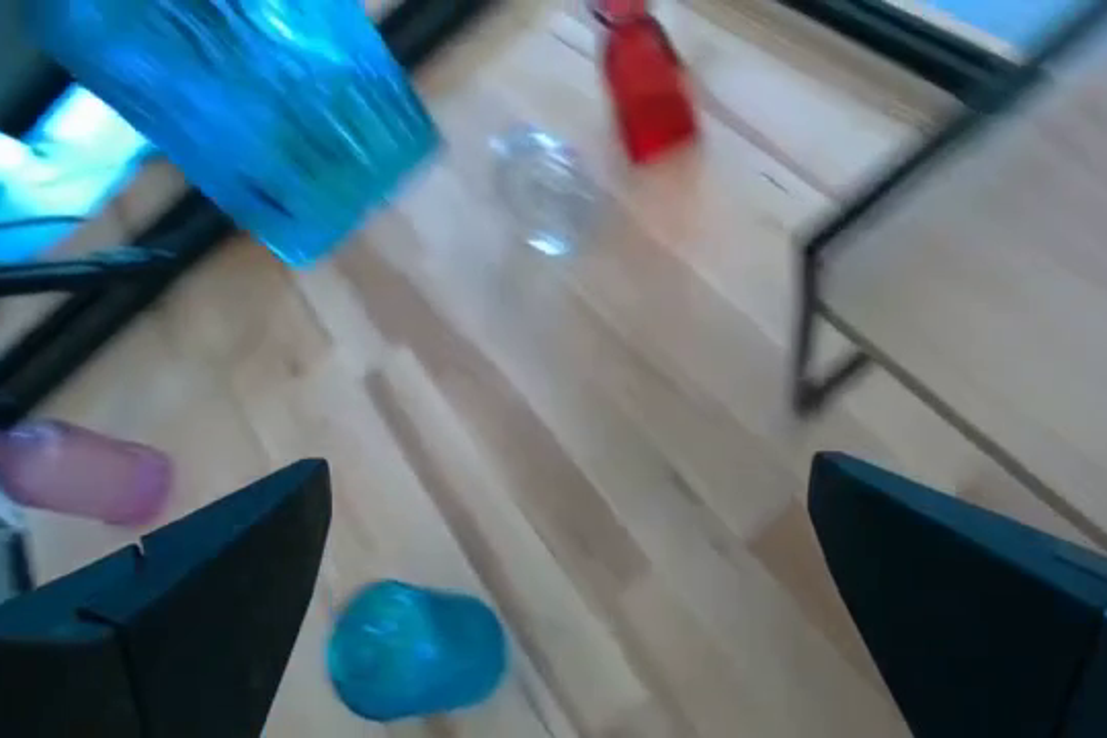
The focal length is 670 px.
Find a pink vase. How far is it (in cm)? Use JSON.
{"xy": [89, 474], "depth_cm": 46.5}
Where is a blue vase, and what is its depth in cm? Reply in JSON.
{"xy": [417, 646], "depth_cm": 30.5}
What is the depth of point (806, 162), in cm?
41.9
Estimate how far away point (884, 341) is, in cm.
22.4
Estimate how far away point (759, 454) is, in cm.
36.6
